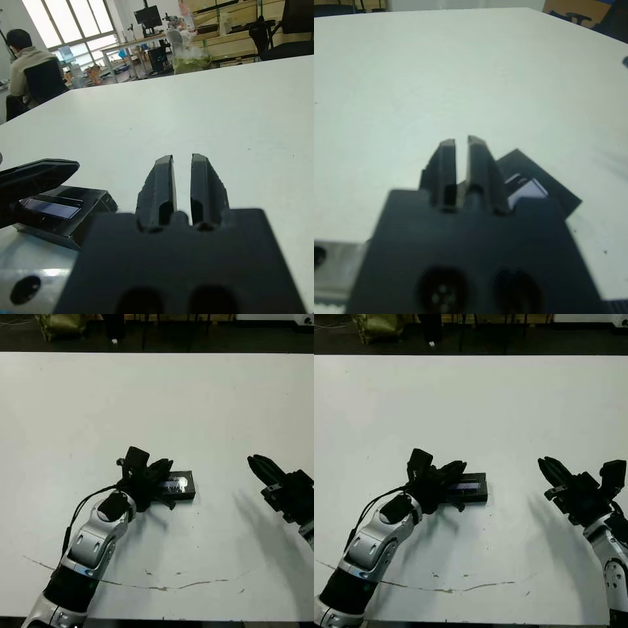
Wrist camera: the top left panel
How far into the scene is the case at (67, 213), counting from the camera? In camera coordinates, the case at (67, 213) has a depth of 7.6in.
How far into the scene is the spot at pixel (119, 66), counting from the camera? In camera coordinates, the spot at pixel (119, 66) has a depth of 168.5in.
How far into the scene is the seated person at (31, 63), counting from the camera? In camera coordinates, the seated person at (31, 63) has a depth of 82.9in.
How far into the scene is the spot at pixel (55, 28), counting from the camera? In camera coordinates, the spot at pixel (55, 28) has a depth of 159.4in.
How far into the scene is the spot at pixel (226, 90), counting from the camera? In camera coordinates, the spot at pixel (226, 90) has a depth of 16.4in.
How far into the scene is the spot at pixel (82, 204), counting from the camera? In camera coordinates, the spot at pixel (82, 204) has a depth of 7.8in.
